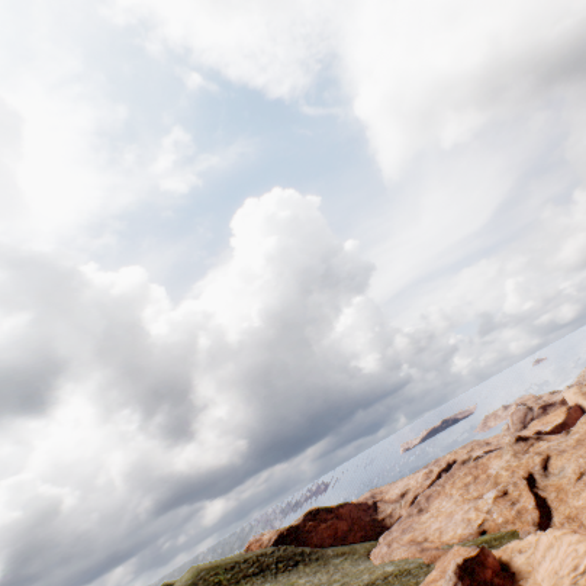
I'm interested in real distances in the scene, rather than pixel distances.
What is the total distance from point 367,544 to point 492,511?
2101 cm

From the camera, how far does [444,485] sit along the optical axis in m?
67.3

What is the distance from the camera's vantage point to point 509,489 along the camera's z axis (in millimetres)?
46613

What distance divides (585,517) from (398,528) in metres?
26.4

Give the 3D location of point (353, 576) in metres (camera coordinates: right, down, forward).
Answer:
(5.91, 27.28, 41.97)

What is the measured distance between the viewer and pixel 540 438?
66012 millimetres

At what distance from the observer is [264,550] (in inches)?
2439

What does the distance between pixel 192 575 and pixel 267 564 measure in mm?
10774

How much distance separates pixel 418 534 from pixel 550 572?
87.4 feet

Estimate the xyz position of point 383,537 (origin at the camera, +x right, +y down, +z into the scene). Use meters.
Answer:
(11.86, 31.74, 56.48)

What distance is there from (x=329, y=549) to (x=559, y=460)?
106 feet

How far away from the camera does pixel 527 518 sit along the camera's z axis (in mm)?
39819

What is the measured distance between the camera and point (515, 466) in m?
50.9

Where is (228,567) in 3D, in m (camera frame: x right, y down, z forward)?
(-7.60, 34.24, 56.00)

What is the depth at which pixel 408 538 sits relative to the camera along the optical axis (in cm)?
4958

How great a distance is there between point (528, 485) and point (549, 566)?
71.5ft

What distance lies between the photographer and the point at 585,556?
23288 millimetres
